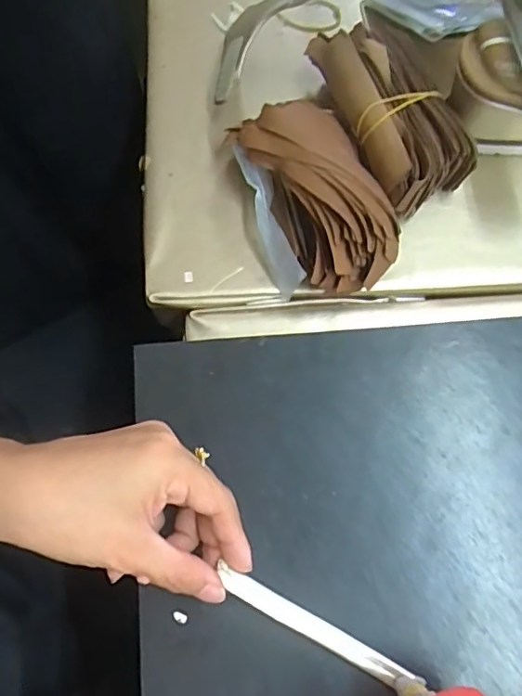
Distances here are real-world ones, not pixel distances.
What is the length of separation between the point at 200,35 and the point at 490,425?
0.369 m

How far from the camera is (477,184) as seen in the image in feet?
1.311

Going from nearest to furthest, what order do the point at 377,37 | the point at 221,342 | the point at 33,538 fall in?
the point at 33,538
the point at 221,342
the point at 377,37

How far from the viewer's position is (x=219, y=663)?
0.955ft

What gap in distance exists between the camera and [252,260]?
378mm

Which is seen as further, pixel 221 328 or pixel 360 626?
pixel 221 328

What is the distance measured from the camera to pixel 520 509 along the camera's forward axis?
31.0 cm

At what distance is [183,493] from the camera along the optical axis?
25.2 centimetres

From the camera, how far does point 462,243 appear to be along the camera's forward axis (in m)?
0.386

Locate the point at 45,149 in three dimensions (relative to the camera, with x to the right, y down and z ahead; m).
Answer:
(-0.154, -0.142, 0.392)

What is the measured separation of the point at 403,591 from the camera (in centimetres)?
29.7

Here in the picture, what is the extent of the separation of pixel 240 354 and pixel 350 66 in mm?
207

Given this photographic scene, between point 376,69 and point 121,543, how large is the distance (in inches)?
12.85

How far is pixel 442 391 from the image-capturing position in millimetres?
332

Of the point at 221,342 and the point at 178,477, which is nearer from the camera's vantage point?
the point at 178,477

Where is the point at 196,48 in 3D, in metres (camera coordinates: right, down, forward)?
(-0.051, -0.239, 0.438)

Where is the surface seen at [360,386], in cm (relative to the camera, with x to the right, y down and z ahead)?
(6.1, 2.3, 33.3)

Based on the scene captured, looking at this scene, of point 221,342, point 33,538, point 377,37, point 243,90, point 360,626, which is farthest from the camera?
point 243,90

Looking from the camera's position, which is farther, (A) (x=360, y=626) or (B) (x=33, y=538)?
(A) (x=360, y=626)

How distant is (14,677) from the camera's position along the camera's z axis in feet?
1.117

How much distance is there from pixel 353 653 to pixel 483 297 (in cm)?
23.9

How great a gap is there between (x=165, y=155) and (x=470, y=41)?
8.62 inches

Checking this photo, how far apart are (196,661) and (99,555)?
3.81 inches
